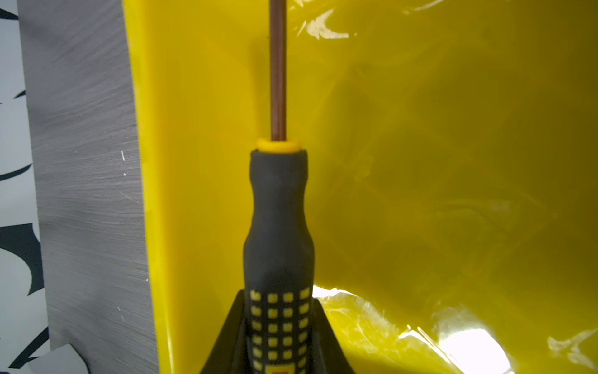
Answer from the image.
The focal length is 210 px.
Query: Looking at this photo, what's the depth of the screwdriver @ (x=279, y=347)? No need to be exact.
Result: 7 cm
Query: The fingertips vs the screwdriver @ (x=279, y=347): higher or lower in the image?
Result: higher
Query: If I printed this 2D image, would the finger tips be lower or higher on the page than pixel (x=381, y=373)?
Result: higher
